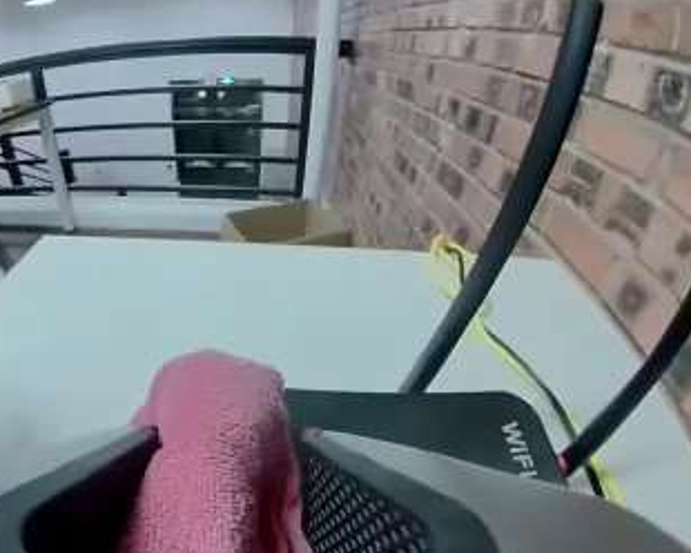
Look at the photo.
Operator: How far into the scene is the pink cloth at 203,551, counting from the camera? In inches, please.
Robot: 2.5 in.
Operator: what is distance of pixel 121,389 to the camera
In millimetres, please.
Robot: 172 mm.
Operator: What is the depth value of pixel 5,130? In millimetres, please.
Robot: 847 mm.
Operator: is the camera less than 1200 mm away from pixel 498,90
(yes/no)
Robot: Yes.
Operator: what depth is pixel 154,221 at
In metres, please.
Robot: 1.658 m.
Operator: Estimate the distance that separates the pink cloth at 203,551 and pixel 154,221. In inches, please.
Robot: 76.1 in.
